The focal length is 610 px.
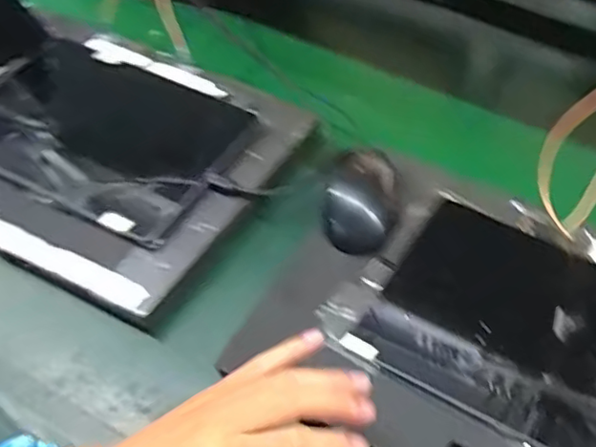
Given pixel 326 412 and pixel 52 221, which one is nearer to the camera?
pixel 326 412

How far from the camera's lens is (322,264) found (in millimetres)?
511

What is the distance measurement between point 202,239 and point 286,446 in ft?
0.81

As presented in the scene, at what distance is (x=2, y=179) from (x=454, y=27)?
22.98 inches

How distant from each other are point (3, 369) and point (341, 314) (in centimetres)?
26.2

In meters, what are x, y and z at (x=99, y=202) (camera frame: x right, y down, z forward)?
(-0.158, -0.014, 0.556)

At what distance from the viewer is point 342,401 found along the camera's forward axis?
13.97 inches

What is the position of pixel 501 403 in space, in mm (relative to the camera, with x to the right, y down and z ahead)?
(149, 131, 420)

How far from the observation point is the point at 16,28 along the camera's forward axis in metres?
0.68

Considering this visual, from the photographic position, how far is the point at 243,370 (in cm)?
38.4

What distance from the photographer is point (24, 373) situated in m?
0.51

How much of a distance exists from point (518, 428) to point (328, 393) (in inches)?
6.08

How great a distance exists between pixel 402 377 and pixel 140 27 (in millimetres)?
539

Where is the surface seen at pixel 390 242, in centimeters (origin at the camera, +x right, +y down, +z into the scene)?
(7.9, 1.6, 50.8)

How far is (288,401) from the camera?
34.7cm

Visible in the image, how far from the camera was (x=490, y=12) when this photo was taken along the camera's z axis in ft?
2.68

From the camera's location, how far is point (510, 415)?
414 millimetres

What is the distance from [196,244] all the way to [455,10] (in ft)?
1.70

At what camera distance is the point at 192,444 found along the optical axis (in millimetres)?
333
